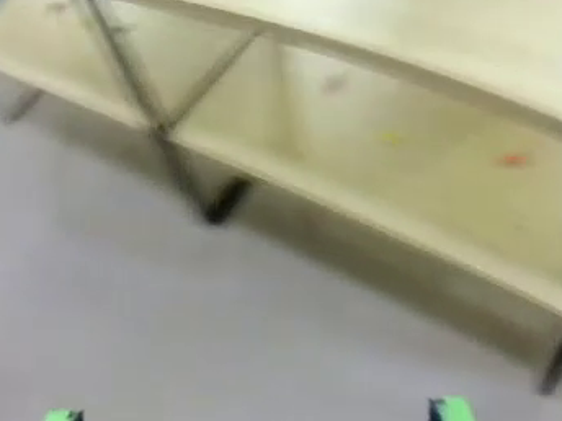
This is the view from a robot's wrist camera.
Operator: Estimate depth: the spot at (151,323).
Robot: 62.6 centimeters
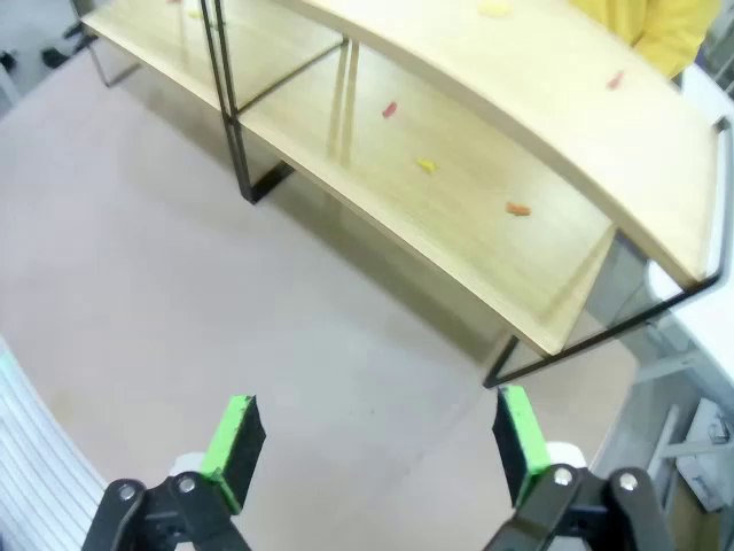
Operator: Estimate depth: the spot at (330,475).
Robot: 44.1 centimeters
